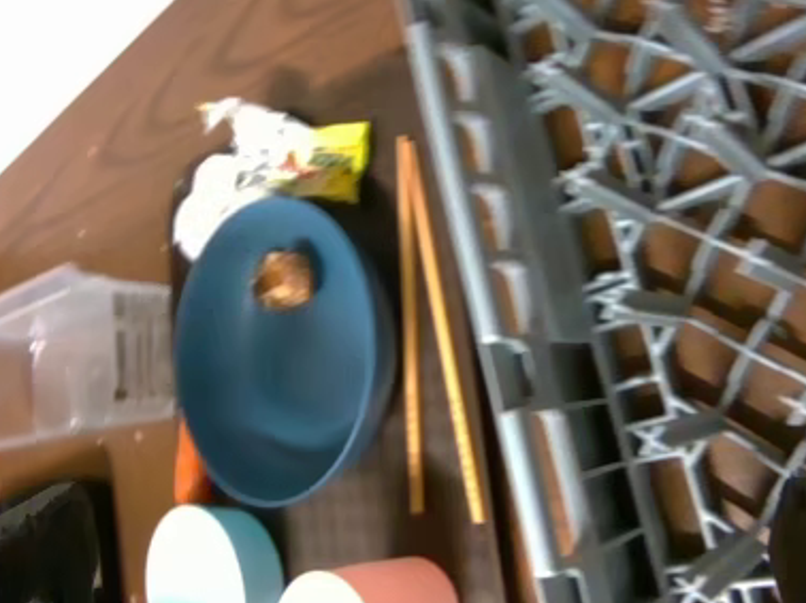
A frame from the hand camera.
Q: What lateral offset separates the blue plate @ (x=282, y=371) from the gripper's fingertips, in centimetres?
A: About 11.7 cm left, I think.
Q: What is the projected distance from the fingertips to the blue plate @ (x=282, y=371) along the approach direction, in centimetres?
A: That'd be 36.4 cm.
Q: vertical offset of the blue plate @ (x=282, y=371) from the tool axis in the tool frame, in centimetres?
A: The gripper should go 19.8 cm down.
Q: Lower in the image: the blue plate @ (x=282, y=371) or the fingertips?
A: In the image, the fingertips appear lower than the blue plate @ (x=282, y=371).
